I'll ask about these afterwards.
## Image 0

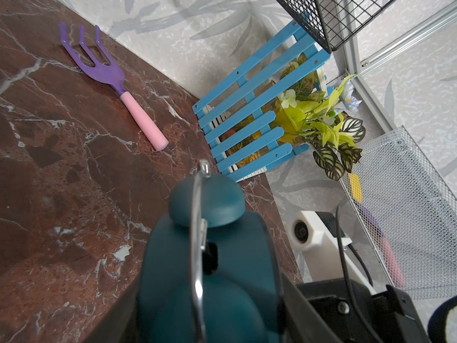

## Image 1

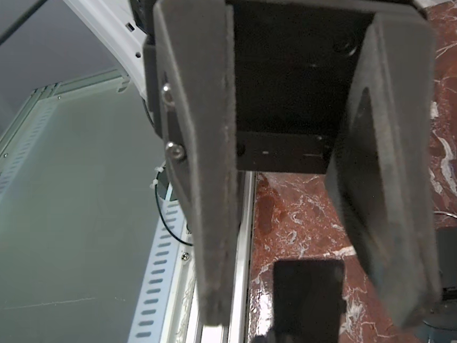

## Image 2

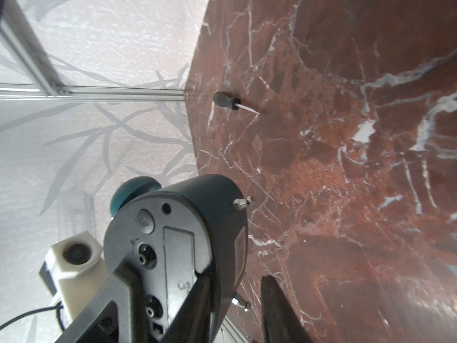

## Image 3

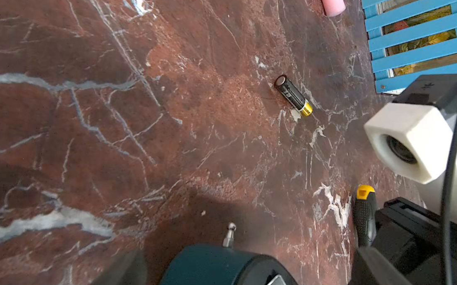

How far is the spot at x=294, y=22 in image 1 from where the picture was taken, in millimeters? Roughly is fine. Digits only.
108

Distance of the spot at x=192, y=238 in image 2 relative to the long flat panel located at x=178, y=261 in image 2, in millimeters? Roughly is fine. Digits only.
15

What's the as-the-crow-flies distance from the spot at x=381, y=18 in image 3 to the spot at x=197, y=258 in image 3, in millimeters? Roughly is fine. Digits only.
494

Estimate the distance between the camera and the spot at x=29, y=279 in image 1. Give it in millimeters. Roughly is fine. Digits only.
538

